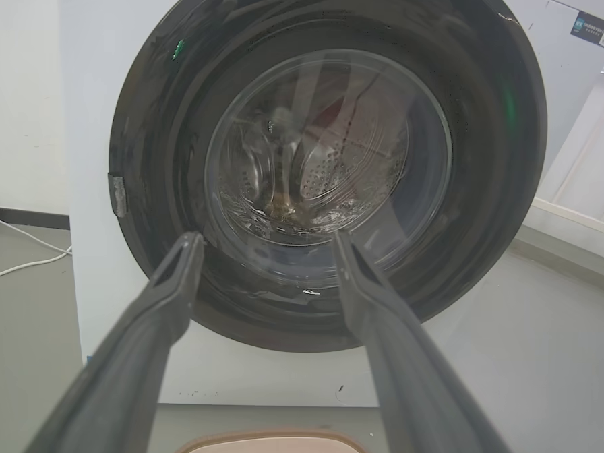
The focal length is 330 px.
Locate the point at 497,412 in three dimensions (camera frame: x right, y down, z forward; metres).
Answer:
(0.424, 0.406, 0.744)

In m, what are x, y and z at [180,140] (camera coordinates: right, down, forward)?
(-0.129, -0.091, 0.340)

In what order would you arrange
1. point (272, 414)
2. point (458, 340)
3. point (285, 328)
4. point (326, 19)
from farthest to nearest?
1. point (458, 340)
2. point (272, 414)
3. point (285, 328)
4. point (326, 19)

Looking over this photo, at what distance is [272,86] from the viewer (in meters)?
0.365

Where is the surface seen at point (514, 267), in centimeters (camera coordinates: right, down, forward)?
(87.8, 16.8, 142.9)

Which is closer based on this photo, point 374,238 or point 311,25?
point 311,25

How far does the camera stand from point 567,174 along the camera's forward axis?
56.47 inches

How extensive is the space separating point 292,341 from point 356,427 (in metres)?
0.307

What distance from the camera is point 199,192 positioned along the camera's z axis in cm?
38.8

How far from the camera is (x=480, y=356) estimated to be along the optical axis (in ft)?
2.975

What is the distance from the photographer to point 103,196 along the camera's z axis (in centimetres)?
36.6

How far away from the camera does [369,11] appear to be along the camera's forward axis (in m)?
0.317

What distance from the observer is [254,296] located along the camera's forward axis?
1.516 ft

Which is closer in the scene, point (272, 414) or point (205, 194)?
point (205, 194)

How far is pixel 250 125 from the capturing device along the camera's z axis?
0.396m

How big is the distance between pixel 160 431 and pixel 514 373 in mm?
852

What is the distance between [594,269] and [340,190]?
1508 mm

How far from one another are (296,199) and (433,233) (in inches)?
7.60

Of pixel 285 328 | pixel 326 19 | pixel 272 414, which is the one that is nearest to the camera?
pixel 326 19

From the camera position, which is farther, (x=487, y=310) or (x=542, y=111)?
(x=487, y=310)

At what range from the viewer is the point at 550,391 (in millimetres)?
844

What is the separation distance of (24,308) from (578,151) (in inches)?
77.03

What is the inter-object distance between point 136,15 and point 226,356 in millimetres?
481
